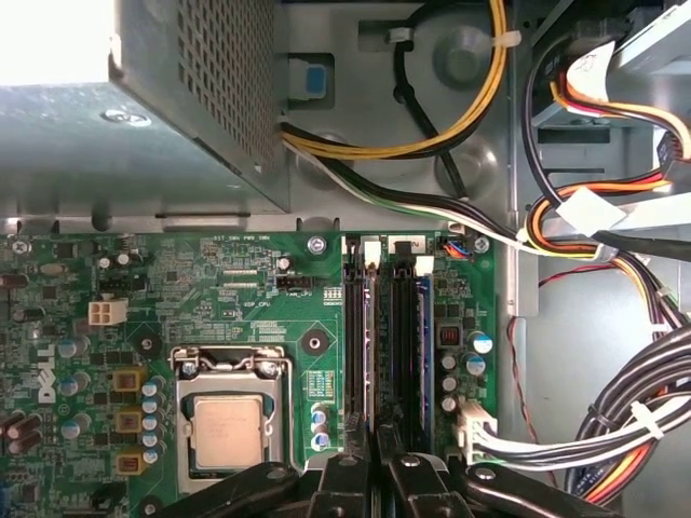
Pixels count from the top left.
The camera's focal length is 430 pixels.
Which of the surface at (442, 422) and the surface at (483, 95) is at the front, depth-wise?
The surface at (483, 95), by the look of it.
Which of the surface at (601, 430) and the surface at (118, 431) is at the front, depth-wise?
The surface at (601, 430), by the look of it.
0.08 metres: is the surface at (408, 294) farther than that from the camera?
yes
